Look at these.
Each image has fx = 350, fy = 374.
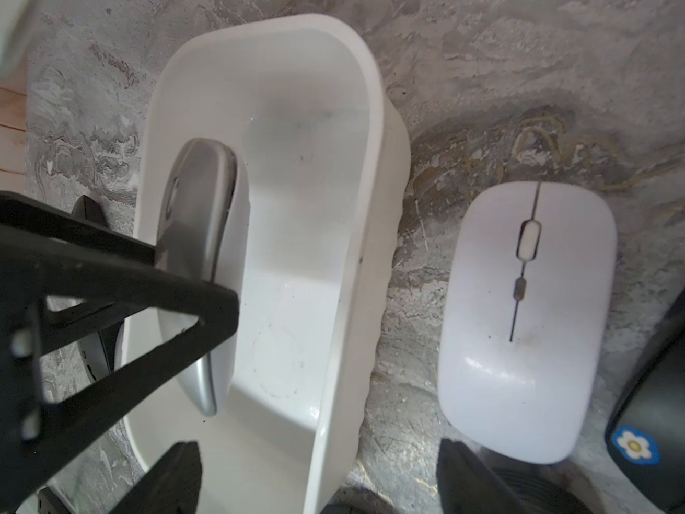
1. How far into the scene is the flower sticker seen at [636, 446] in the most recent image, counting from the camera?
Around 12.6 centimetres.
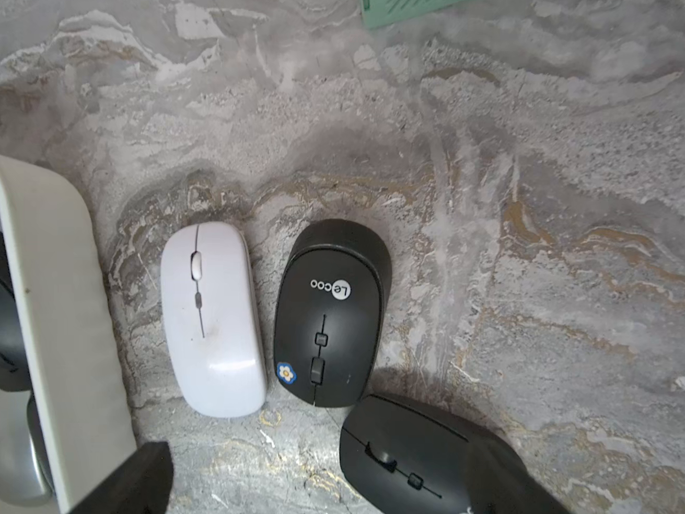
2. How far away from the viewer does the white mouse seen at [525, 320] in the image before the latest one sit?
The white mouse seen at [525, 320] in the image before the latest one sits about 13.8 centimetres away.
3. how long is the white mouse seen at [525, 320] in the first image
I'd put the white mouse seen at [525, 320] in the first image at 11.1 centimetres.
